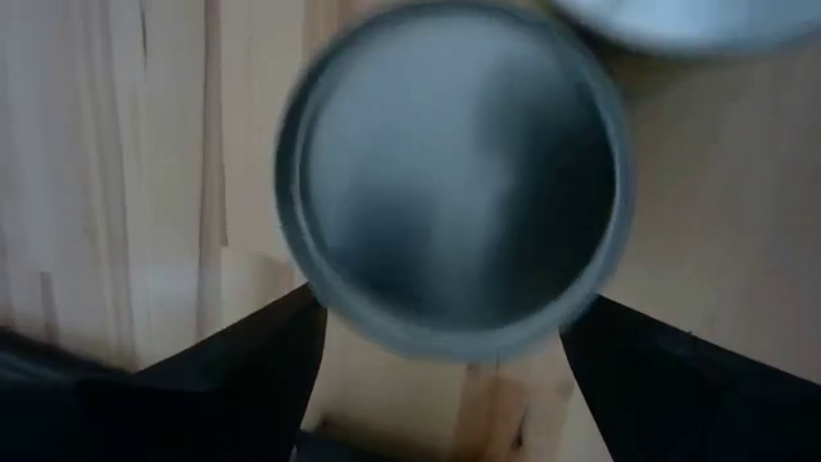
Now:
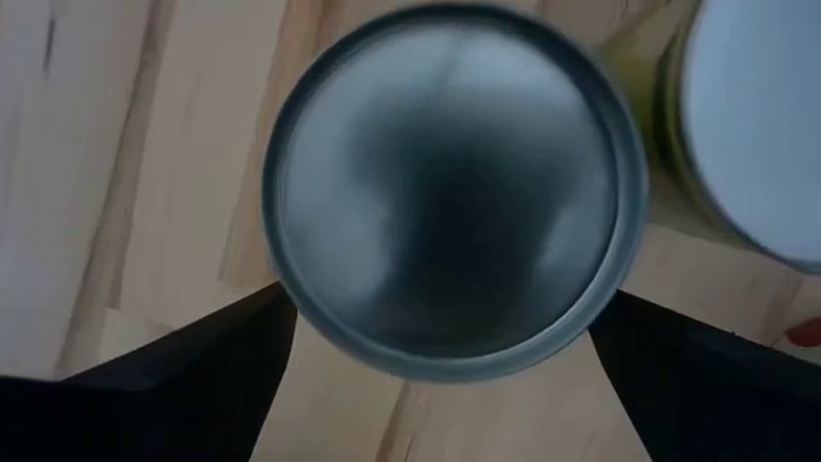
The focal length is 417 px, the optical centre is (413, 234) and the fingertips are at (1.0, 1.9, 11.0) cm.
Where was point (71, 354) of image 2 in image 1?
[204, 292]
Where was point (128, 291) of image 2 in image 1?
[232, 230]
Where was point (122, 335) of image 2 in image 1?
[235, 269]
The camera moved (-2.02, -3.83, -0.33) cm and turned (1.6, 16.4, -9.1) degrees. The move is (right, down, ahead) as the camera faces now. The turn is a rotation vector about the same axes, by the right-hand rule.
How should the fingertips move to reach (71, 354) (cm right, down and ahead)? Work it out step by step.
Same point in image 1: (204, 292)
Lens distortion: small
Without the rotation = (204, 292) rotated by (-1.6, -16.4, 9.1) degrees = (13, 266)
Disparity in y = 266 - 354 = -88 px
Pixels from centre = 266 - 234 = 32 px
Depth = (focal length * move down - pixels from centre * move ahead) / disparity = (417 * (-3.83) - 32 * (-0.33)) / (-88) = (-1597.11 - (-10.56)) / (-88) = -1586.55 / (-88) = 18.0 cm
Right of the camera: about -15.0 cm
Down from the camera: about 5.3 cm
From the fingertips = (right, down, depth) - fingertips = (-15.0, 5.3, 18.0) - (1.0, 1.9, 11.0) = (-16.0, 3.4, 7.0) cm
Between the fingers? no
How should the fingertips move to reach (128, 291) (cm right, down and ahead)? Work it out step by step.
Same point in image 1: (232, 230)
Lens distortion: small
Without the rotation = (232, 230) rotated by (-1.6, -16.4, 9.1) degrees = (68, 197)
Disparity in y = 197 - 291 = -94 px
Pixels from centre = 197 - 234 = -37 px
Depth = (focal length * move down - pixels from centre * move ahead) / disparity = (417 * (-3.83) - (-37) * (-0.33)) / (-94) = (-1597.11 - 12.21) / (-94) = -1609.32 / (-94) = 17.1 cm
Right of the camera = (x - centre x) * depth / focal length = (128 - 413) * 17.1 / 417 = -11.7 cm
Down from the camera = (y - centre y) * depth / focal length = (291 - 234) * 17.1 / 417 = 2.3 cm
From the fingertips = (right, down, depth) - fingertips = (-11.7, 2.3, 17.1) - (1.0, 1.9, 11.0) = (-12.7, 0.4, 6.1) cm
Between the fingers? no
